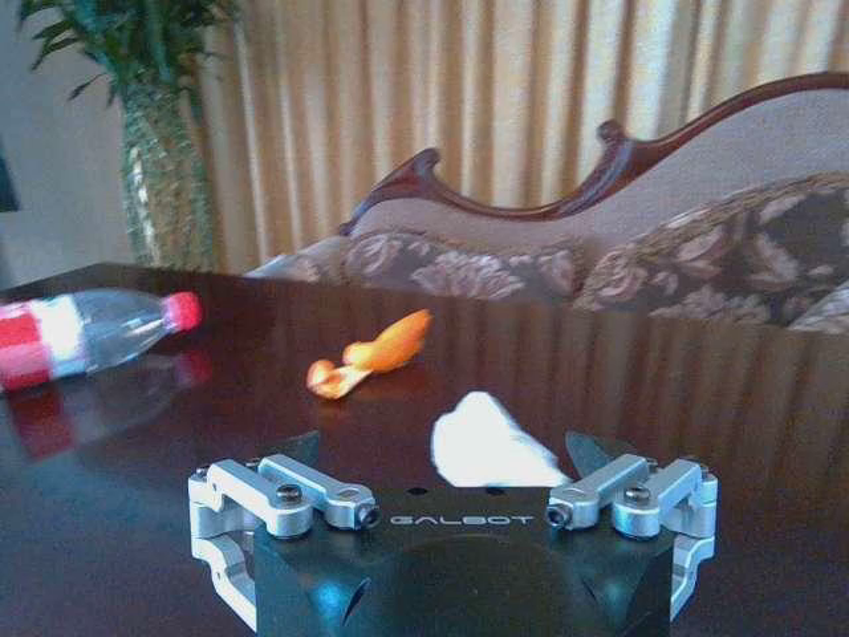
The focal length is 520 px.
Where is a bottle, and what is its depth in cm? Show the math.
Pixel: (78, 337)
Edges: (90, 291), (103, 369)
Apparent size = √((103 - 90)² + (369 - 291)²) = 79 px
Real size ≈ 6.3 cm
Distance from the camera = focal length · real size / apparent size = 520 · 6.3 / 79 = 41.5 cm
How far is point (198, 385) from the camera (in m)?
0.387
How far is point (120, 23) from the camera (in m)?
1.626
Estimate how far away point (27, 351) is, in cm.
36.7
